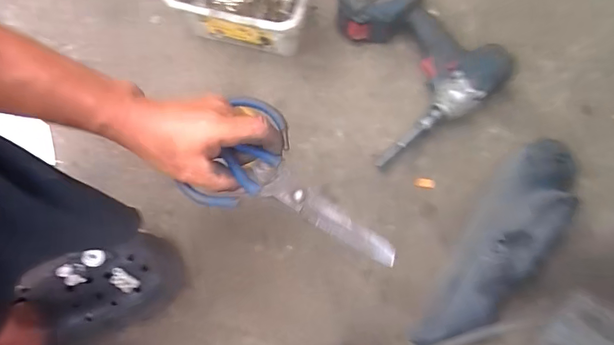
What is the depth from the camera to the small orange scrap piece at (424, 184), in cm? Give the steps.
Edge pixels: (414, 181), (435, 184)
Actual size parallel to the image plane ≈ 2.8 cm
Apparent size = √((435 − 414)² + (184 − 181)²) = 21 px
Focal length ≈ 400 px
Distance from the camera = focal length × actual size ÷ apparent size = 400 × 2.8 ÷ 21 = 53.3 cm
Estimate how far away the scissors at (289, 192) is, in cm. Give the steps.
Edge pixels: (176, 182), (396, 256)
Actual size parallel to the image plane ≈ 19.6 cm
Apparent size = √((396 − 176)² + (256 − 182)²) = 232 px
Distance from the camera = focal length × actual size ÷ apparent size = 400 × 19.6 ÷ 232 = 33.8 cm
